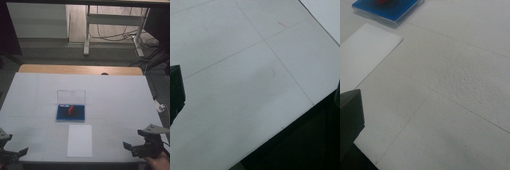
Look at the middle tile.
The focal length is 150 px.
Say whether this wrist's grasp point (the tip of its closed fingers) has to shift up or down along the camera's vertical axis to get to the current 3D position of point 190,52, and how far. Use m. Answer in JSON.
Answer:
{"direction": "up", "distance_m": 0.035}

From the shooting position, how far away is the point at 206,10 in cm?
21.1

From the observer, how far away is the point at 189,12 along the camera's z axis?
0.672 feet

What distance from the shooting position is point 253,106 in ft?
0.57

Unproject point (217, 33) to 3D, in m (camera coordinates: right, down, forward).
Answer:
(-0.049, -0.067, 0.200)

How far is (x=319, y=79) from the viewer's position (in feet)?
0.67

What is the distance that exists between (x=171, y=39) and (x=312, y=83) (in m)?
0.19

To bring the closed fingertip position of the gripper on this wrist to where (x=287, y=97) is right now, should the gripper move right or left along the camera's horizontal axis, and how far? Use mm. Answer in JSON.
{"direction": "right", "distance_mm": 38}

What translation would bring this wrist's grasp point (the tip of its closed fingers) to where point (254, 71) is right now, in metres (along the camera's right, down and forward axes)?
(-0.001, -0.012, 0.082)

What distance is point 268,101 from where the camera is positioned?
0.587ft

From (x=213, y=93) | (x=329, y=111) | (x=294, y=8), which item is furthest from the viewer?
(x=294, y=8)

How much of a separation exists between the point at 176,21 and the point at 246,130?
0.16 meters

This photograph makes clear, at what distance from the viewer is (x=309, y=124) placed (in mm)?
182

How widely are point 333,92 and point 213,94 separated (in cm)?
15.3

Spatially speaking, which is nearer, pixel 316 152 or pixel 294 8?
pixel 316 152

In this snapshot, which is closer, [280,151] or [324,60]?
[280,151]

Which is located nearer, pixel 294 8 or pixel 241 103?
pixel 241 103

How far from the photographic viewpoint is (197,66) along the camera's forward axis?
17.8 centimetres

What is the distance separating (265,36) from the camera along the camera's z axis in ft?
0.70

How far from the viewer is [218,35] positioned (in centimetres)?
19.9

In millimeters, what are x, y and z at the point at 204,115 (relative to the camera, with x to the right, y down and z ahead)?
(-53, 32, 160)

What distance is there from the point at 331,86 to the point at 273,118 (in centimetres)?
9.3

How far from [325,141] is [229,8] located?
0.22 m

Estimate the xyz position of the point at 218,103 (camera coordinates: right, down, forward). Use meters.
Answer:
(-0.040, 0.020, 0.167)

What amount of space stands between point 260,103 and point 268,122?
23mm

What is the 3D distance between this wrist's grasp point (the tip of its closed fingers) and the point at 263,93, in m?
0.08

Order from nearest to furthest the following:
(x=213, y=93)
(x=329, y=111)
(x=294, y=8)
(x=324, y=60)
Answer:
1. (x=213, y=93)
2. (x=329, y=111)
3. (x=324, y=60)
4. (x=294, y=8)
